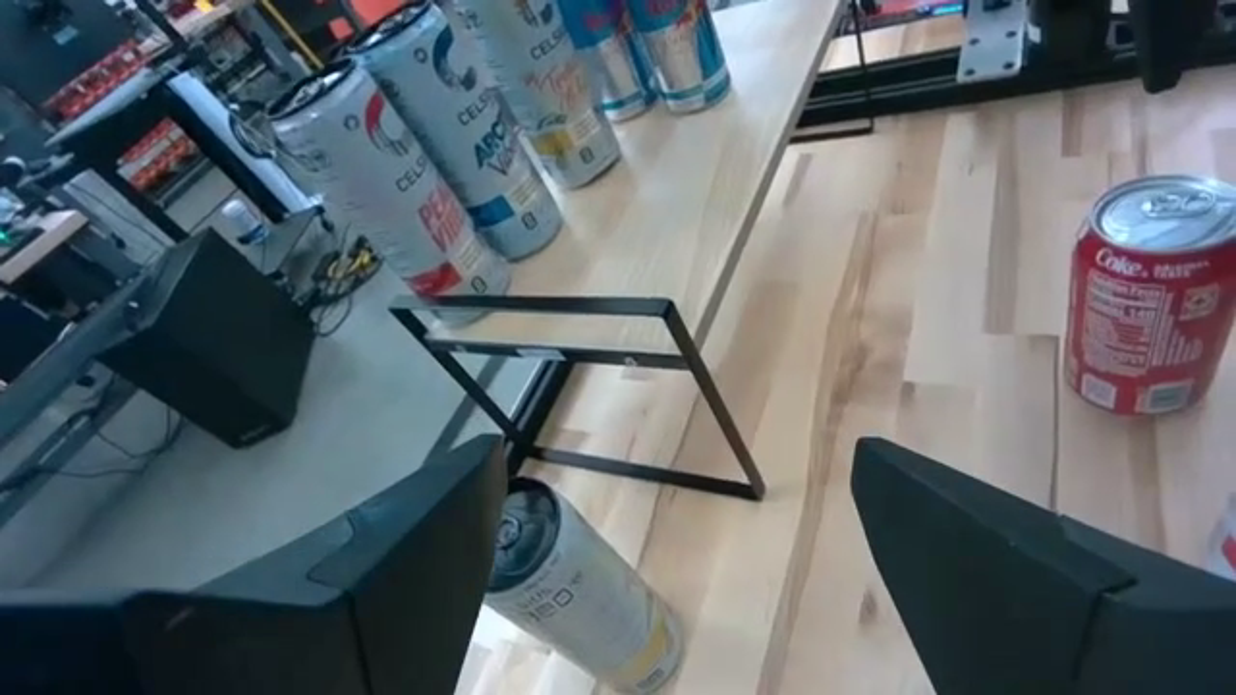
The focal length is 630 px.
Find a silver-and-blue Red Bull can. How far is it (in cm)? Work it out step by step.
Pixel: (684, 37)
Opposite edges: (652, 59), (718, 37)
Apparent span = √((718 − 652)² + (59 − 37)²) = 70 px
Physical span ≈ 4.8 cm
Distance = focal length × physical span / apparent span = 630 × 4.8 / 70 = 43.2 cm
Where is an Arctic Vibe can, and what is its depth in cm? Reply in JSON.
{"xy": [421, 66], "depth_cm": 33.3}
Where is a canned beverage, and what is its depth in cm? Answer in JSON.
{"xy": [1151, 292], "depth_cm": 27.7}
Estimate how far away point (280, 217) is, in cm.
330.2
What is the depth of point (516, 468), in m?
0.506
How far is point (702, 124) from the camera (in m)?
0.450
